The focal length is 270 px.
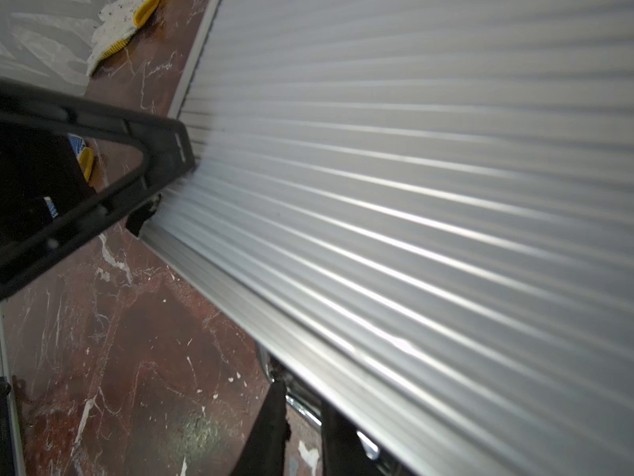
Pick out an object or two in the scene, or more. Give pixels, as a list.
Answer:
- chrome handle [310, 414]

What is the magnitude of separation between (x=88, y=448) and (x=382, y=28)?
318 millimetres

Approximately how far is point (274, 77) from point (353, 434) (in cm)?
9.7

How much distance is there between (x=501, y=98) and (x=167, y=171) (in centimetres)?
8.9

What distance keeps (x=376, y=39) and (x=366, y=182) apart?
1.34 inches

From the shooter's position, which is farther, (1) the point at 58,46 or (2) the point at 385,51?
(1) the point at 58,46

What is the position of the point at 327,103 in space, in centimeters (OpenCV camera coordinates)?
(0.3, -3.2, 6.9)

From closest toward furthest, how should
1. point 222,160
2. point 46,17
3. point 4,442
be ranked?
point 222,160 < point 4,442 < point 46,17

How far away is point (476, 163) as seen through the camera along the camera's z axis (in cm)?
4.9

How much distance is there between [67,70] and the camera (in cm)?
46.2

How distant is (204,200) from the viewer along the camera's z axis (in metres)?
0.086

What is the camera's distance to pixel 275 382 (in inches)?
3.51

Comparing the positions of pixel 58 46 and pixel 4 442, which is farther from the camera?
pixel 58 46

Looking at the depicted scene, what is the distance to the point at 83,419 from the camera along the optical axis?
0.216 meters

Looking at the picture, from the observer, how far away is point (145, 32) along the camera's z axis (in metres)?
0.329

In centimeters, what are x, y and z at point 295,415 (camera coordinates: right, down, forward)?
(-1.0, 7.4, 12.0)

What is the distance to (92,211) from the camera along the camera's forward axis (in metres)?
0.077

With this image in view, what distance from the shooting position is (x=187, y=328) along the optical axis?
0.559ft
